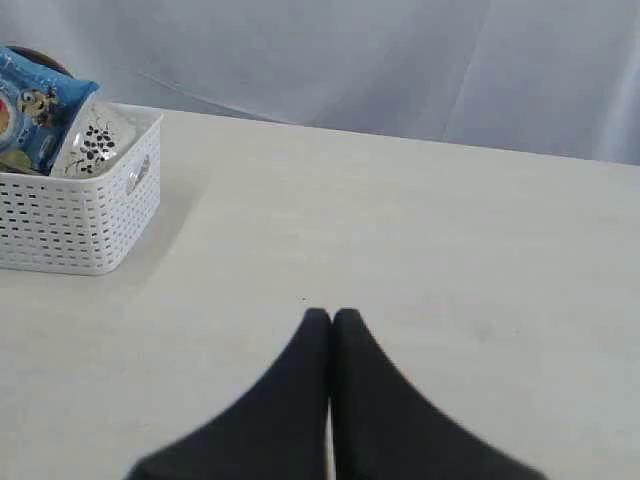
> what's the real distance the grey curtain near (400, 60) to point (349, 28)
Approx. 10.4 cm.
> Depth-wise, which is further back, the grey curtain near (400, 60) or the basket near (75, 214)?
The grey curtain.
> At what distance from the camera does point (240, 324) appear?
Approx. 36.4 cm.
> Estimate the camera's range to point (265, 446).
Approx. 6.1 cm.
